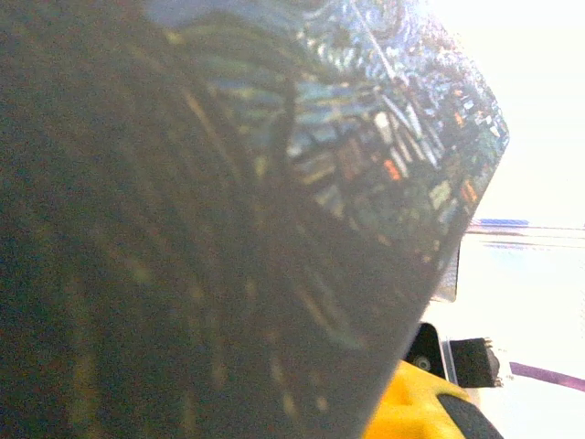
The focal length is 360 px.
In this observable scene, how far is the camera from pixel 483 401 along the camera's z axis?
0.557 feet

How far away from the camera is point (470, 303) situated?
746 mm

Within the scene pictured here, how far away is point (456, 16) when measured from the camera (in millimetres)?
418

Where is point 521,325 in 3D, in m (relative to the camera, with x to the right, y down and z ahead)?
(0.452, 0.202, 0.686)

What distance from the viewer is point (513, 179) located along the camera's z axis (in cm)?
62.8

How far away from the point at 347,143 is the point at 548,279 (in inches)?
32.65

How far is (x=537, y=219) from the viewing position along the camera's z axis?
70.6 centimetres

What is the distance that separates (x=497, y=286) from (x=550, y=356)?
0.15 m

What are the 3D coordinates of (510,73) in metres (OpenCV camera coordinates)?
(0.288, -0.190, 0.458)

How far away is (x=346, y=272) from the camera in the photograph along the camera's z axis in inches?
2.19

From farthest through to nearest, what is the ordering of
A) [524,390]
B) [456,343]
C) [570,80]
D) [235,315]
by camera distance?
[524,390], [570,80], [456,343], [235,315]

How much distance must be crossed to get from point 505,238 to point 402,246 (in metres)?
0.83

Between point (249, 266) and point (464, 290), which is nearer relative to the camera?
point (249, 266)

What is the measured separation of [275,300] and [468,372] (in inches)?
6.63

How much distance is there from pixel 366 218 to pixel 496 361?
16.8 centimetres

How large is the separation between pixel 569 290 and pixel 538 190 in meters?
0.21

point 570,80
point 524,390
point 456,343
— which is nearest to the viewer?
point 456,343

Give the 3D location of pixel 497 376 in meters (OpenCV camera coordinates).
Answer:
(0.104, 0.077, 0.176)

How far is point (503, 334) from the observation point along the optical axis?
0.69 meters

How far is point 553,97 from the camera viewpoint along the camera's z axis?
1.541ft

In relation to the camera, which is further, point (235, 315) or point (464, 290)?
point (464, 290)

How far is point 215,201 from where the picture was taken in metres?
0.05

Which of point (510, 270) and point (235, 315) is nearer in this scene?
point (235, 315)
